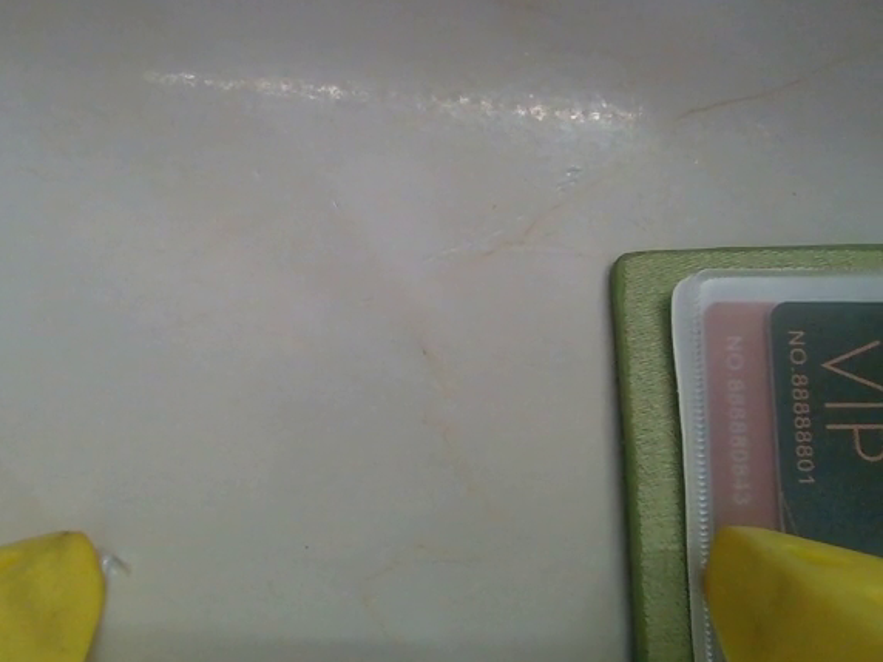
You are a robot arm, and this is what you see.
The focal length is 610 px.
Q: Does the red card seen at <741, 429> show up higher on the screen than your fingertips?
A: Yes.
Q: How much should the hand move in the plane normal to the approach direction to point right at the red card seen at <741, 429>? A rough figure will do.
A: Right by 0.06m and up by 0.01m.
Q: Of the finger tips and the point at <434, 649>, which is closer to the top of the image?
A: The finger tips.
